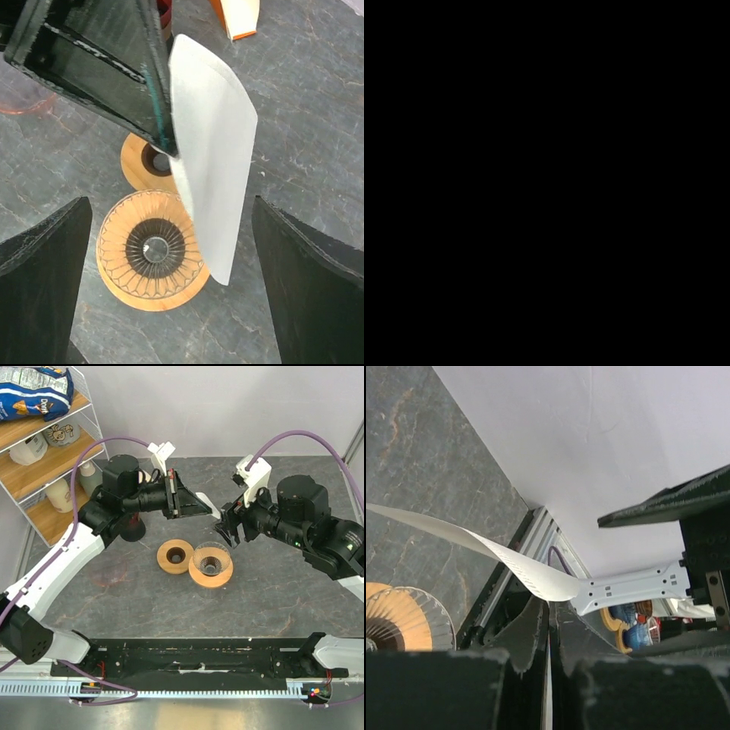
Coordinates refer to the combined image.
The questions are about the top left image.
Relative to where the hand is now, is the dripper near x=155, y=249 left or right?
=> Left.
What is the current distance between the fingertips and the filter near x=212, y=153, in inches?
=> About 1.7 inches.
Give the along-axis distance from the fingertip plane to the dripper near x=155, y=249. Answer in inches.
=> About 3.5 inches.
